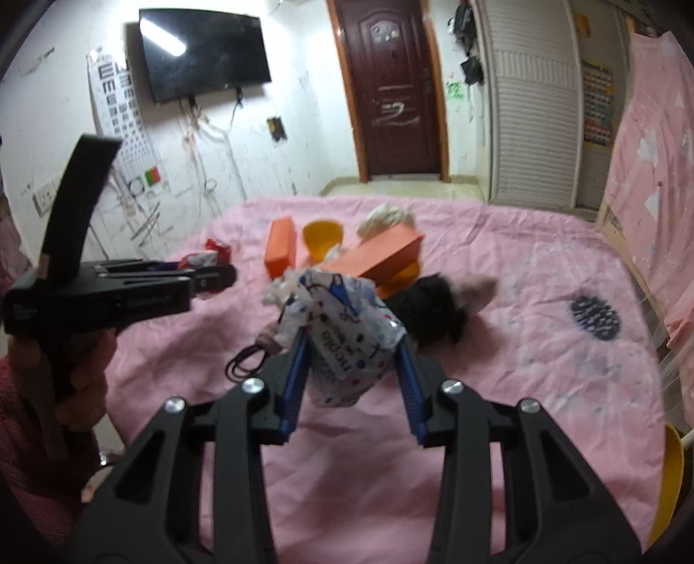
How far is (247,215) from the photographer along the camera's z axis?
396 mm

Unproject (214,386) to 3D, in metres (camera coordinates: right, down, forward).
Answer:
(-0.096, 0.079, 0.158)

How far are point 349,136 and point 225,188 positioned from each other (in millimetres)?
1573

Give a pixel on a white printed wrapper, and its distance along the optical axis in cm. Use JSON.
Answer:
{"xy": [343, 343], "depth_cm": 10.7}

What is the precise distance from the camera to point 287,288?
199 millimetres

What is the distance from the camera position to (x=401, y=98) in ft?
6.890

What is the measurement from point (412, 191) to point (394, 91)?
100.7cm

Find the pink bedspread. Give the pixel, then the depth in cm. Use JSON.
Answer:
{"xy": [499, 269], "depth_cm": 20.8}

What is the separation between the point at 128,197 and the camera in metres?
0.757

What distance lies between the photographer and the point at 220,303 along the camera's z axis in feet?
0.769

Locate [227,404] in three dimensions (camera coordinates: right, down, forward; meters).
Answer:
(-0.037, 0.039, 0.066)

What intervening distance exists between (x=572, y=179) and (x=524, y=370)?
2.202m

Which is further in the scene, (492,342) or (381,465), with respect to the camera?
(492,342)

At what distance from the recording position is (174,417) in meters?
0.056

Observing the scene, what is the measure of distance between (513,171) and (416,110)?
111.3 centimetres

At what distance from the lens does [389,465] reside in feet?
0.344

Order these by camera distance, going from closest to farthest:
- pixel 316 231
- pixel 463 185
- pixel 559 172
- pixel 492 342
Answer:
pixel 492 342, pixel 316 231, pixel 559 172, pixel 463 185

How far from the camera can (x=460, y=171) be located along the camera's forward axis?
90.85 inches

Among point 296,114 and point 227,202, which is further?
point 296,114
